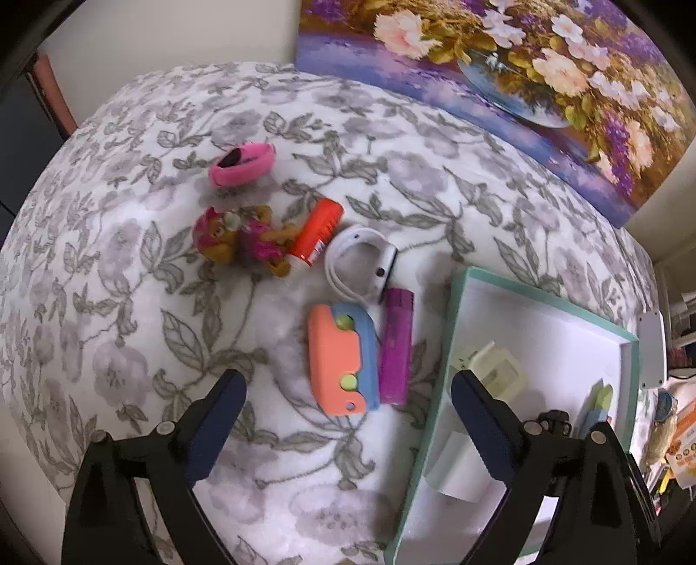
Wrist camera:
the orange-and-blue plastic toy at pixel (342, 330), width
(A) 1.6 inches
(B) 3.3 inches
(A)
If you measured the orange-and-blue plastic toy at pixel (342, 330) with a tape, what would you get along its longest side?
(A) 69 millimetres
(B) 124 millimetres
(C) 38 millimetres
(A)
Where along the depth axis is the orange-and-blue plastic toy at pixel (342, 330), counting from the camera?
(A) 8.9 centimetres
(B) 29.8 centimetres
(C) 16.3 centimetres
(C)
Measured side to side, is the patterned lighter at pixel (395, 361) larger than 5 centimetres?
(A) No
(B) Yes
(A)
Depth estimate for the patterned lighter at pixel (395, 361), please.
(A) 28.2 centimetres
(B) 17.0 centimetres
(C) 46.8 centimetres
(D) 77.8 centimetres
(B)
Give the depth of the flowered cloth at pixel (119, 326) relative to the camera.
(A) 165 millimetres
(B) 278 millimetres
(A)
